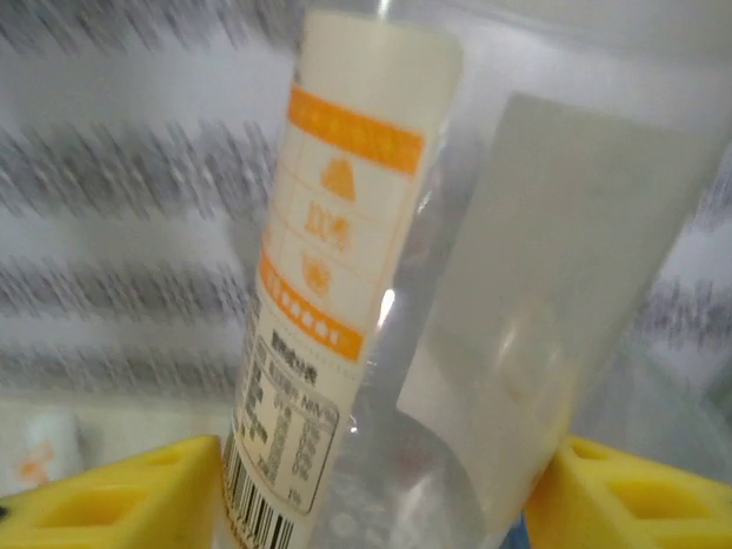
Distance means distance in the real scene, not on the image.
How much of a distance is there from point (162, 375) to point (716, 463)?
54.0cm

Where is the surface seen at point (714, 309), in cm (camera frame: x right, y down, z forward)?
(30.2, 3.1, 39.5)

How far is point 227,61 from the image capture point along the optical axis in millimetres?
306

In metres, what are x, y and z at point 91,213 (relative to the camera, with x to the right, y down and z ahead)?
(-0.241, -0.054, 0.405)

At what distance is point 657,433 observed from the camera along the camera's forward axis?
10.36 inches

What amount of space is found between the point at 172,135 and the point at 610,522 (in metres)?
0.364

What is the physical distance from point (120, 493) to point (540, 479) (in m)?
0.070

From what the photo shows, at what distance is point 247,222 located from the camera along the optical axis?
1.293ft

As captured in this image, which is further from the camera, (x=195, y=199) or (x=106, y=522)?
(x=195, y=199)

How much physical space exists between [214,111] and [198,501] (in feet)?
1.000

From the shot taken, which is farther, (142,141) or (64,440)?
(64,440)

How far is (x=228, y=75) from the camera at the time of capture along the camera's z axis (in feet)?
1.022

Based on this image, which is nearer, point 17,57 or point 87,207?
point 17,57

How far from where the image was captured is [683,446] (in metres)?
0.249

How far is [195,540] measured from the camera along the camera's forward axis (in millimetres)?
79

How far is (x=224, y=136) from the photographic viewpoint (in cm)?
34.3

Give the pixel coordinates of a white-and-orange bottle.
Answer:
(332, 301)

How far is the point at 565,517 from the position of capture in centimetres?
7.2
